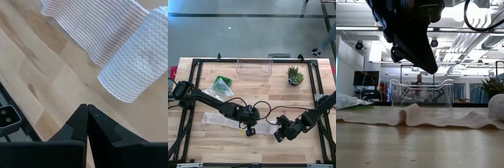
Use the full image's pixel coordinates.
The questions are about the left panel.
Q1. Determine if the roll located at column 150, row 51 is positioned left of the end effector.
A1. no

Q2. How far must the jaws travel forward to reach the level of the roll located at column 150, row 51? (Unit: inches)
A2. Roughly 1.0 inches.

